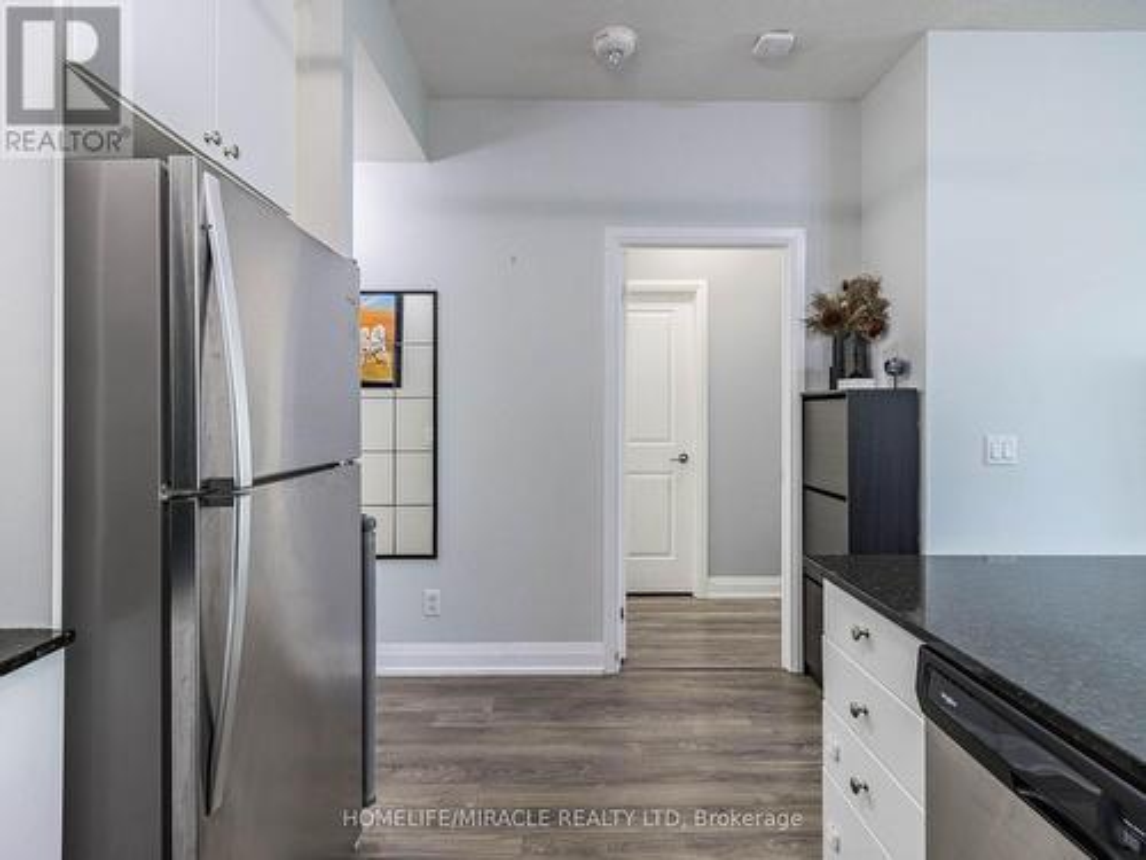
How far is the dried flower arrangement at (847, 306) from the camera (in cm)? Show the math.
Endpoints: (807, 307), (890, 306)
Physical size ≈ 37.0 cm
Apparent size = √((890 - 807)² + (307 - 306)²) = 83 px
Focal length ≈ 750 px
Depth = focal length · physical size / apparent size = 750 · 37.0 / 83 = 334.3 cm
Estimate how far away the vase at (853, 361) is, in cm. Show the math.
Endpoints: (835, 335), (835, 388)
Physical size ≈ 23.8 cm
Apparent size = 388 - 335 = 53 px
Depth = focal length · physical size / apparent size = 750 · 23.8 / 53 = 336.8 cm
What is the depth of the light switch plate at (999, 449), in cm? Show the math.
Endpoints: (984, 449), (1019, 449)
Physical size ≈ 14.1 cm
Apparent size = 1019 - 984 = 35 px
Depth = focal length · physical size / apparent size = 750 · 14.1 / 35 = 302.1 cm
